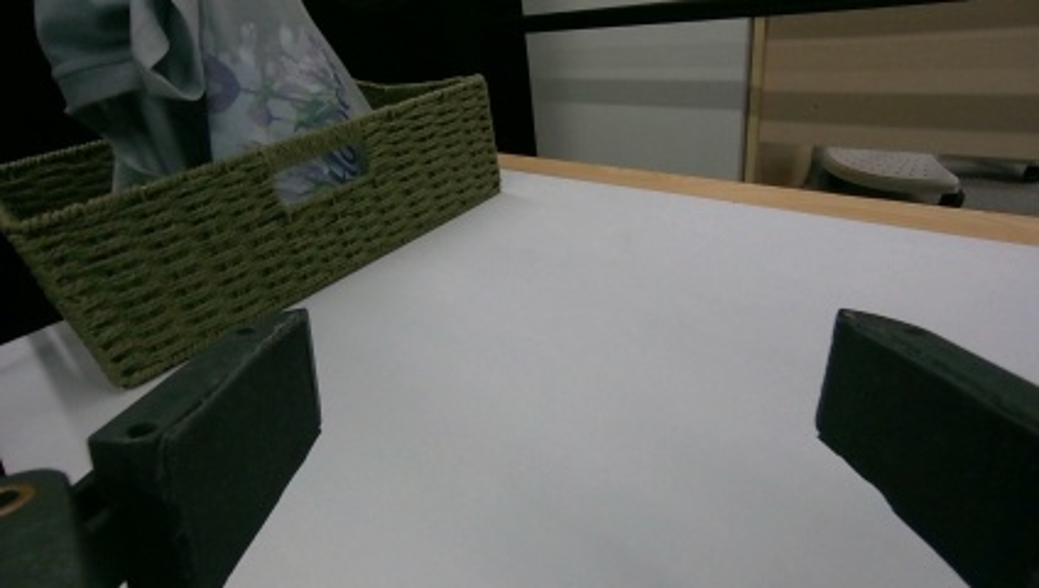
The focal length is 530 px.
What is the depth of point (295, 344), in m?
0.085
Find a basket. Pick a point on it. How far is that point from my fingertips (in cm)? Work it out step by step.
Where the fingertips would meet: pixel (560, 324), depth ≈ 11.2 cm
Basket: pixel (170, 258), depth ≈ 35.3 cm
Forward = object depth − fingertip depth = 35.3 − 11.2 = 24.1 cm
Right of the fingertips ≈ -24.1 cm
Down from the fingertips ≈ -3.0 cm
Total distance = √(forward² + right² + down²) = √(24.1² + (-24.1)² + (-3.0)²) = 34.2 cm
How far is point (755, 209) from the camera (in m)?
0.450
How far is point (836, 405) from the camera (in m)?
0.091
